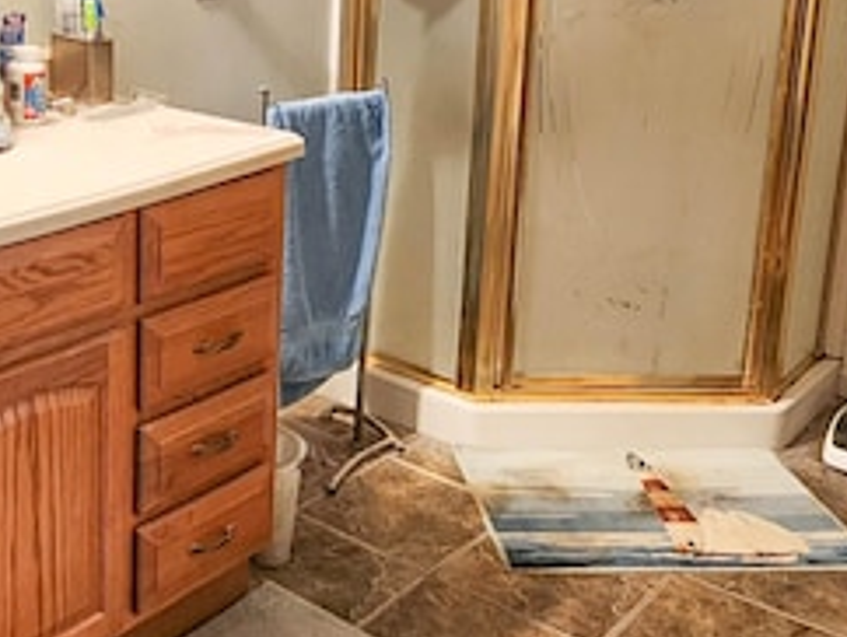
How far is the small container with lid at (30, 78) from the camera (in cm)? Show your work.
Opposite edges: (25, 43), (29, 122)
Real size ≈ 13.6 cm
Apparent size = sqrt((29 - 25)^2 + (122 - 43)^2) = 79 px
Focal length ≈ 1210 px
Depth = focal length * real size / apparent size = 1210 * 13.6 / 79 = 208.3 cm
